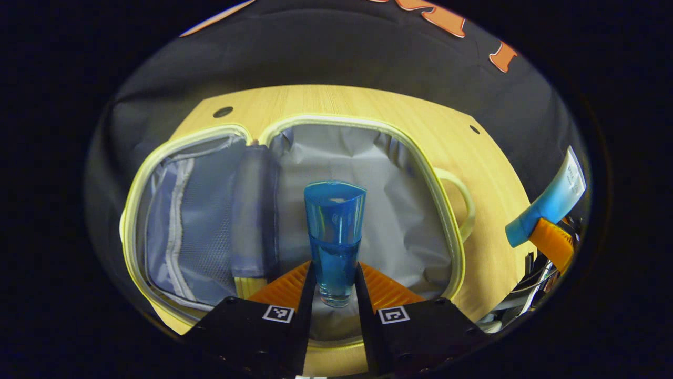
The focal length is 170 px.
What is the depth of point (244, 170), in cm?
17.1
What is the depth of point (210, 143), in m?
0.213
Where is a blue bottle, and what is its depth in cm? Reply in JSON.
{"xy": [330, 261], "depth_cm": 11.8}
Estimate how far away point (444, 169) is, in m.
0.328
